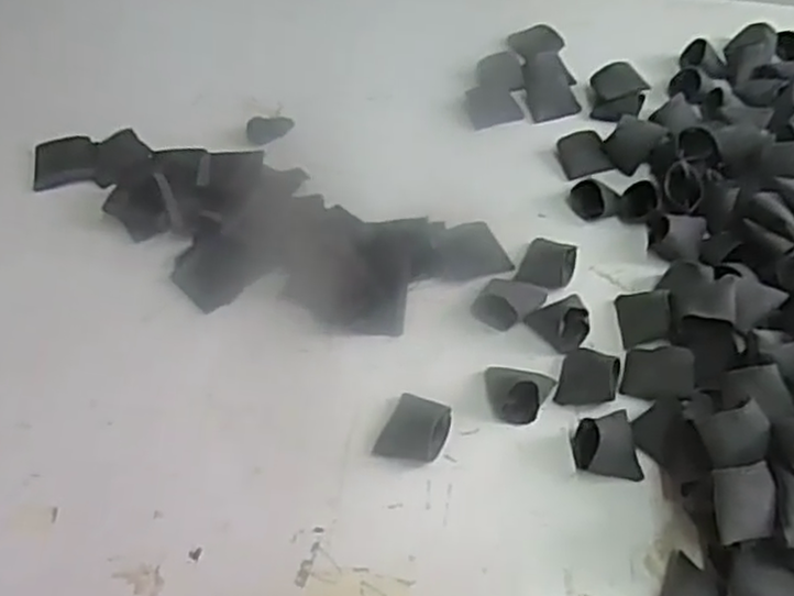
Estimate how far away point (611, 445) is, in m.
0.45
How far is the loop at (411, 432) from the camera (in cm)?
47.3
